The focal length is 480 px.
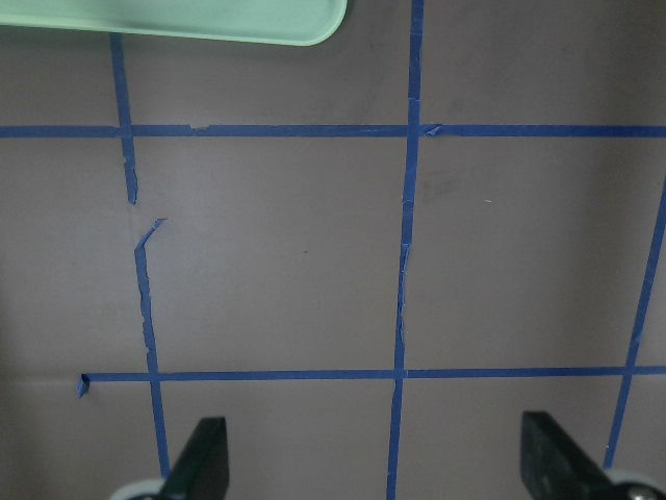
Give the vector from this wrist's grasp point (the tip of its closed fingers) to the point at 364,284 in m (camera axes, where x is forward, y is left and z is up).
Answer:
(0.300, -0.017, 0.026)

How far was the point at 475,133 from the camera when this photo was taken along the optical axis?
1.380 feet

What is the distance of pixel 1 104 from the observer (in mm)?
399

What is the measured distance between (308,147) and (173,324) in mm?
213

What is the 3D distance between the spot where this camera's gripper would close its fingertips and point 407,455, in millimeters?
403

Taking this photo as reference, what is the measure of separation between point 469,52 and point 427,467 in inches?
16.58

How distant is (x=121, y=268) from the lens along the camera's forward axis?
44.6 centimetres

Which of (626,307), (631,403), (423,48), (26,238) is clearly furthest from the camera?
(631,403)

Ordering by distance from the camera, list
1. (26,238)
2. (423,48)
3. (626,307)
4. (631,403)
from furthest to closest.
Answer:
(631,403) > (626,307) > (26,238) > (423,48)

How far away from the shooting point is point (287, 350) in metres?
0.48

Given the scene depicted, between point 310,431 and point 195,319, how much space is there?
0.17 meters

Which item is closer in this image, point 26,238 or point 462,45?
point 462,45

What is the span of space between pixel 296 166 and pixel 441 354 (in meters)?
0.24

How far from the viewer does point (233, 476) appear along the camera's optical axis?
1.716 feet

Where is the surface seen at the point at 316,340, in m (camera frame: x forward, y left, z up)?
(0.476, 0.017, -0.087)

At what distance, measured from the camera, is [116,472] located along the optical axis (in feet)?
1.69

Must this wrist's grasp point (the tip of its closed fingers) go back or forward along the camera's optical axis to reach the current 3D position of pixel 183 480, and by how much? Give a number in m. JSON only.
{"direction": "back", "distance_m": 0.049}

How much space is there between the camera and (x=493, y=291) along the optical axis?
467mm

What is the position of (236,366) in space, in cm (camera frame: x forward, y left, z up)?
(48.2, 9.7, -11.4)

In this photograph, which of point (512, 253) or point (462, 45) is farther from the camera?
point (512, 253)

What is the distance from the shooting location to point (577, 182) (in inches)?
17.21

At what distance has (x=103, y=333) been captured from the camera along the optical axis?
46.6 centimetres

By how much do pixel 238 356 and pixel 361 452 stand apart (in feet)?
0.56

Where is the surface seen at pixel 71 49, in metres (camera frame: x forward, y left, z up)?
(0.388, 0.212, 0.163)

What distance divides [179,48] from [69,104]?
10.5 cm

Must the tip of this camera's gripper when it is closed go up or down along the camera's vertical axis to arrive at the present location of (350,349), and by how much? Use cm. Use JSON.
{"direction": "down", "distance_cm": 3.9}
